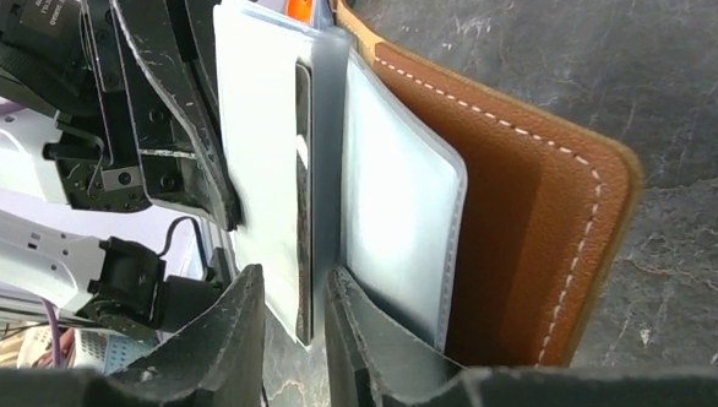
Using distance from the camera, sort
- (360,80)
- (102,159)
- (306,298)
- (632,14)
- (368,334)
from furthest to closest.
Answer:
1. (102,159)
2. (632,14)
3. (306,298)
4. (360,80)
5. (368,334)

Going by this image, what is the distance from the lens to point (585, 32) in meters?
0.21

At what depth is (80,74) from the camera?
28.5 centimetres

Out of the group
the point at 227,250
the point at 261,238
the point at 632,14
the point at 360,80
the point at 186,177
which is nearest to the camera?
the point at 360,80

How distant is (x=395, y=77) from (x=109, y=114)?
0.17 metres

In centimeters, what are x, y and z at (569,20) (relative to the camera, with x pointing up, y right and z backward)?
(7.4, 8.4, -22.4)

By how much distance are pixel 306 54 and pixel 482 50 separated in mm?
172

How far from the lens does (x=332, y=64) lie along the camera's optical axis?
123mm

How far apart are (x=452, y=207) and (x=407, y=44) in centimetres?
26.9

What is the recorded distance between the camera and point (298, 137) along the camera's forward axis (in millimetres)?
132

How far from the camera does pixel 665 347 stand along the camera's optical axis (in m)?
0.16

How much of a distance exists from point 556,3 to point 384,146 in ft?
0.52

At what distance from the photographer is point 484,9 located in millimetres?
279

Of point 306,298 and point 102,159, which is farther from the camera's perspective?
point 102,159

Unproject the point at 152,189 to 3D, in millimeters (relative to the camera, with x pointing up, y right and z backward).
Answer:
(7, -94, -233)

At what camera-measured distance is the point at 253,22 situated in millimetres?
142

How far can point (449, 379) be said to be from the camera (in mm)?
74

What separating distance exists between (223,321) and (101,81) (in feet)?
0.56

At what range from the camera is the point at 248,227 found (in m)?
0.18

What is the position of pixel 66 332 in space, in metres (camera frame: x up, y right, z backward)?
(-0.234, -0.529, -0.900)

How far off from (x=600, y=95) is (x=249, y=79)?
5.01 inches

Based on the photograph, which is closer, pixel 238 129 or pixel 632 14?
pixel 238 129

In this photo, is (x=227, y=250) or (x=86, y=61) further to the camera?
(x=227, y=250)
